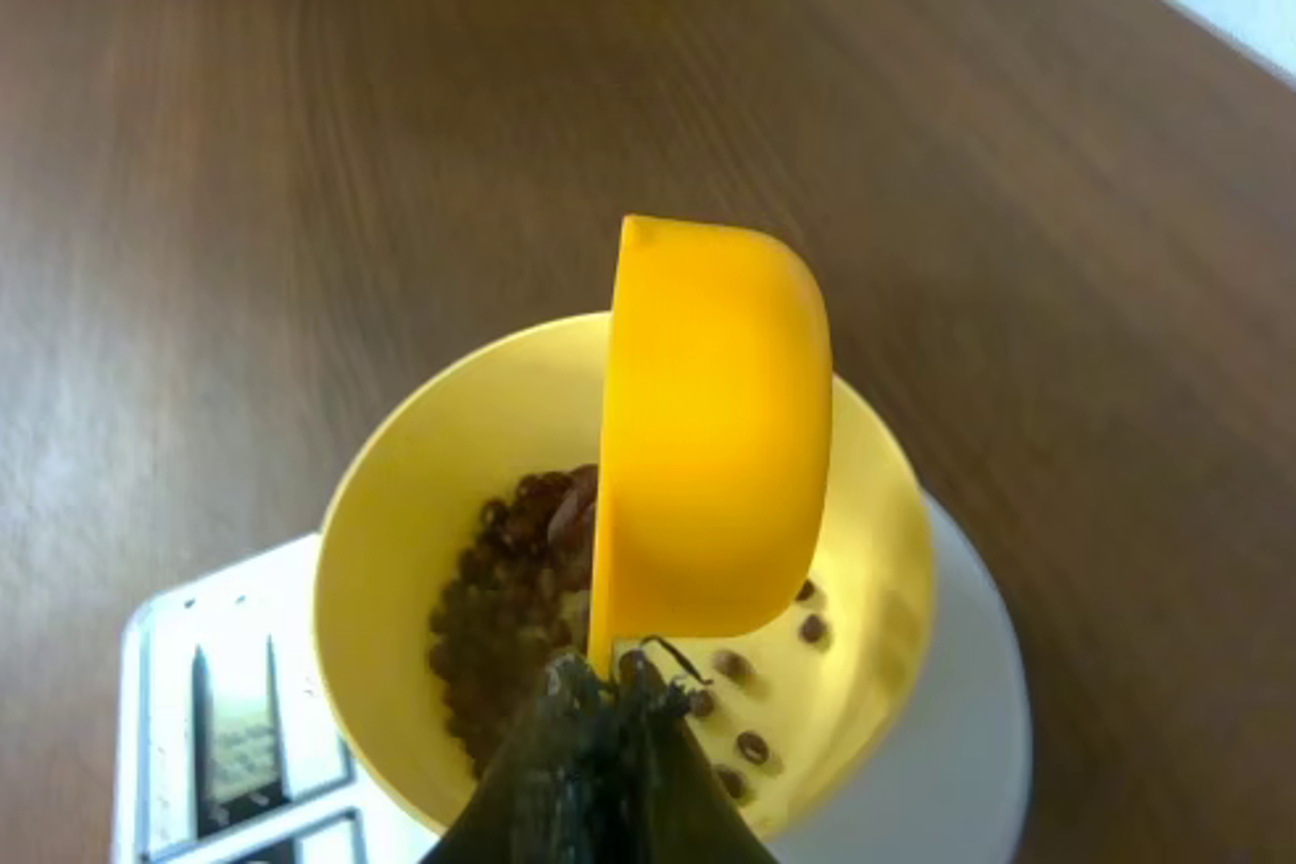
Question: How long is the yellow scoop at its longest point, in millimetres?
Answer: roughly 57 millimetres

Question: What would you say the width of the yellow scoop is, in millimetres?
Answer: roughly 30 millimetres

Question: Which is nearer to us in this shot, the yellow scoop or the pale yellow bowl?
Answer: the yellow scoop

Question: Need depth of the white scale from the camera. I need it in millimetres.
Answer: roughly 208 millimetres

